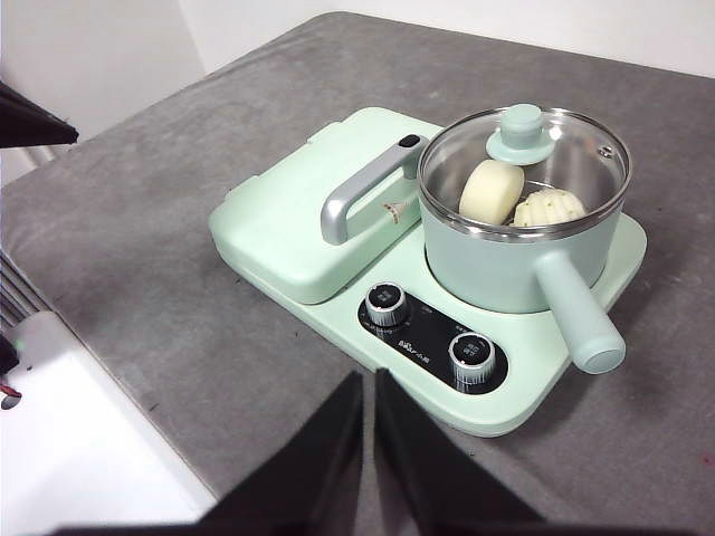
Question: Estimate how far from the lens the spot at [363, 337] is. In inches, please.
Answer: around 16.0in

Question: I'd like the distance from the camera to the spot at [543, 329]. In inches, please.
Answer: around 15.2in

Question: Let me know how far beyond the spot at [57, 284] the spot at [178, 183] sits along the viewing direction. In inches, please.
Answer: around 4.3in

